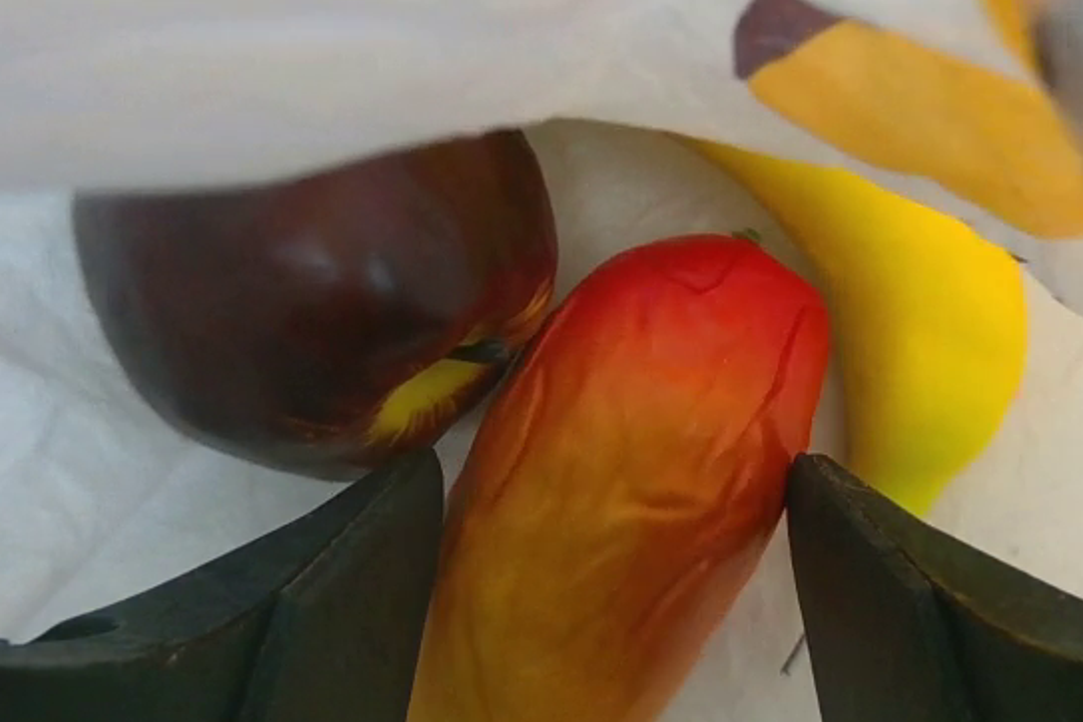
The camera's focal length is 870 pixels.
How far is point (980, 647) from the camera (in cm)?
7.1
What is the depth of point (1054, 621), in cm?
7.6
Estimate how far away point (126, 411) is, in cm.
18.1
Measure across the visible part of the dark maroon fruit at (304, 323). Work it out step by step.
Actual size ≈ 6.8 cm
Edge pixels: (112, 352), (550, 286)
Size in pixels = √((550 - 112)² + (352 - 286)²) = 443 px
